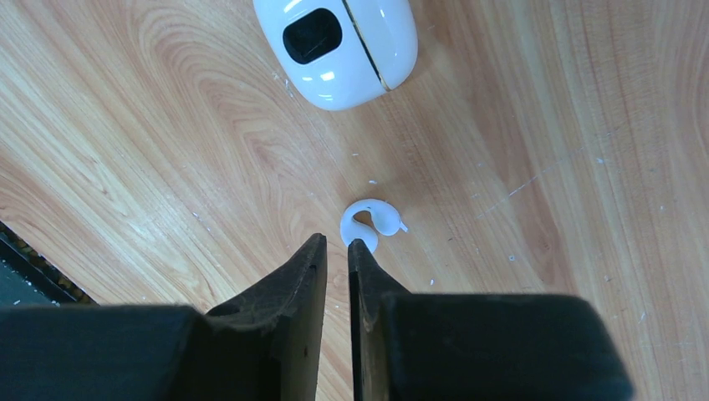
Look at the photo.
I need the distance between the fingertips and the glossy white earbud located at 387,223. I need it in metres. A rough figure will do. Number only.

0.03

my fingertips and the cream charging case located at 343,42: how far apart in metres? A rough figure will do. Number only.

0.08

